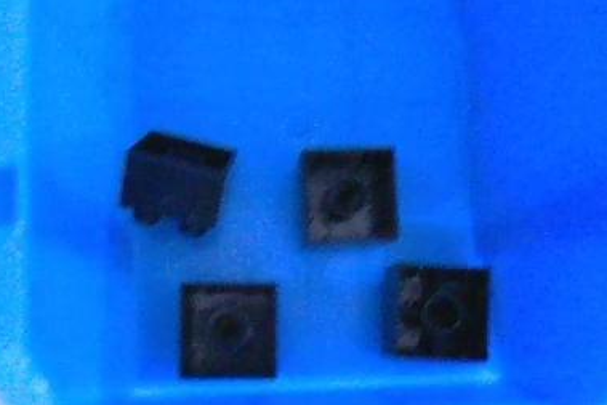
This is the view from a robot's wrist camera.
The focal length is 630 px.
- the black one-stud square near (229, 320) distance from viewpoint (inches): 8.1
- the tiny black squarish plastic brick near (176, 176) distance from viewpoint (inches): 7.7
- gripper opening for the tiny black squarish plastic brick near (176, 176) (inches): 1.2
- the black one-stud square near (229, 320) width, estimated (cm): 3.0
